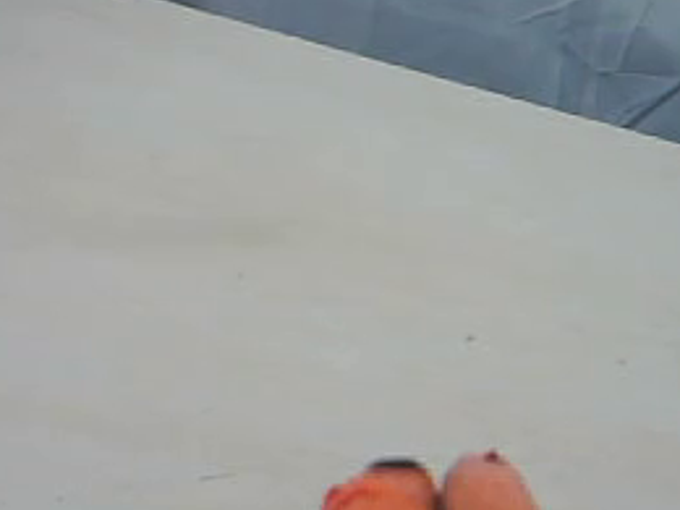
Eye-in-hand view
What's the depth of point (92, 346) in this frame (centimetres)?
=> 43.9 centimetres
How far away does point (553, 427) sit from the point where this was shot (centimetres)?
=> 46.6 centimetres
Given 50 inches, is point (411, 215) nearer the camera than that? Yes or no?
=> Yes
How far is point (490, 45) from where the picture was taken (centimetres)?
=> 75.7 centimetres
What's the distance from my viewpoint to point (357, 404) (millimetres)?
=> 450 millimetres
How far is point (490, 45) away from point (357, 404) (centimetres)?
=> 36.4 centimetres
